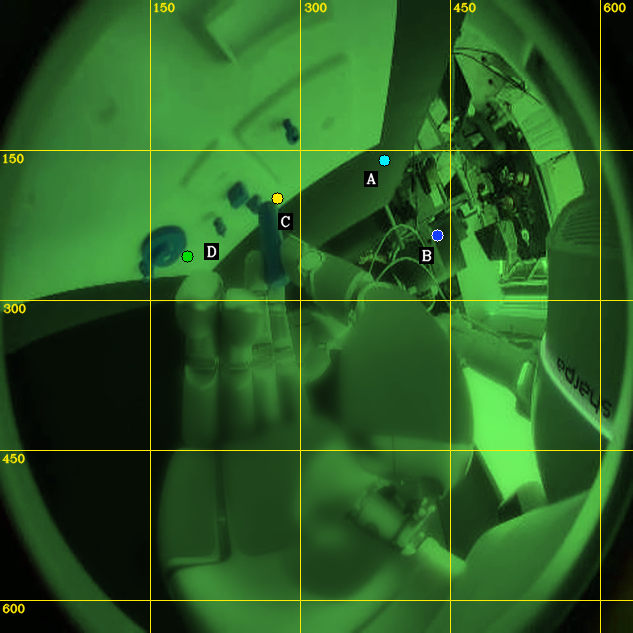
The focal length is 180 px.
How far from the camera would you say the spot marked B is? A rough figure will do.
Depth: 113 cm.
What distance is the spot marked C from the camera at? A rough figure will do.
26 cm from the camera.
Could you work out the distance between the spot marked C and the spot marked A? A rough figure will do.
The distance is about 22 cm.
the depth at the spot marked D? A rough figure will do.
I'd say 25 cm.
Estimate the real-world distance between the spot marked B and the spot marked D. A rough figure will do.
153 cm or so.
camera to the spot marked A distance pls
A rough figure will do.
Close to 28 cm.
